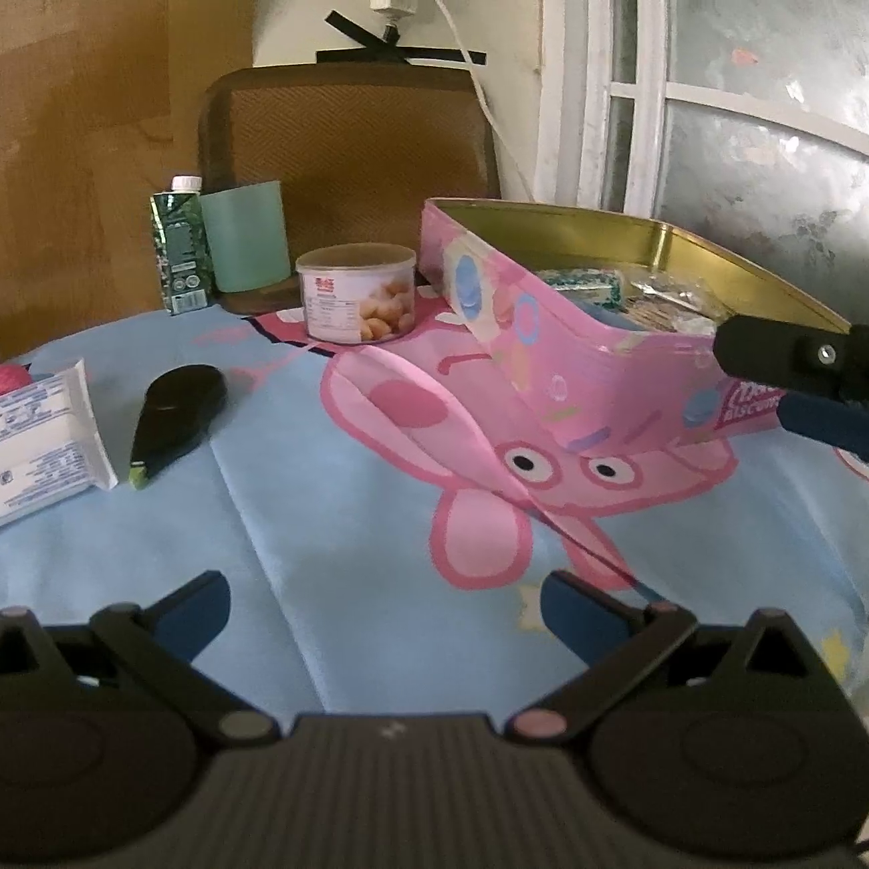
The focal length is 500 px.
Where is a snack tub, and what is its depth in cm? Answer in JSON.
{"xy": [357, 291], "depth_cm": 31.0}
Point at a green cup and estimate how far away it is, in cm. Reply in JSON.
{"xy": [246, 234], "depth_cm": 41.3}
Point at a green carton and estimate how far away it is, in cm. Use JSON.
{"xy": [180, 248], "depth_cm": 39.7}
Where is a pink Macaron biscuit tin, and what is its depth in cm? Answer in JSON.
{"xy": [521, 335], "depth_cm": 26.5}
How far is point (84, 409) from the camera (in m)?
0.22
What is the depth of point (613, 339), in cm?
19.8
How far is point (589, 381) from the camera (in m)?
0.22
